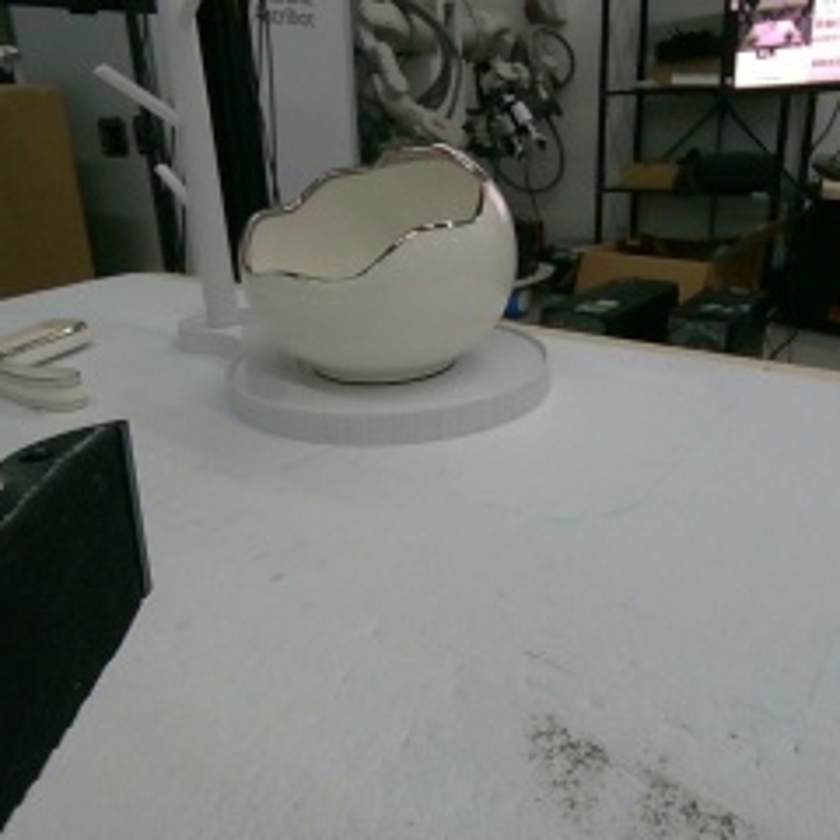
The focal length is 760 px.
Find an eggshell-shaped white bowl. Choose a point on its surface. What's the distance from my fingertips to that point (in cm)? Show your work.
Where the fingertips would meet: pixel (482, 463), depth: about 11.2 cm
Eggshell-shaped white bowl: pixel (379, 264), depth: about 30.9 cm
Forward = object depth - fingertip depth = 30.9 - 11.2 = 19.7 cm
Right of the fingertips: about -2.6 cm
Down from the fingertips: about -6.9 cm
Distance = sqrt(forward^2 + right^2 + down^2) = sqrt(19.7^2 + (-2.6)^2 + (-6.9)^2) = 21.0 cm
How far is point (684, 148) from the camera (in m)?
3.035
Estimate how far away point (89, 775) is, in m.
0.166
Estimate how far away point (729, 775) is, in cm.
15.7
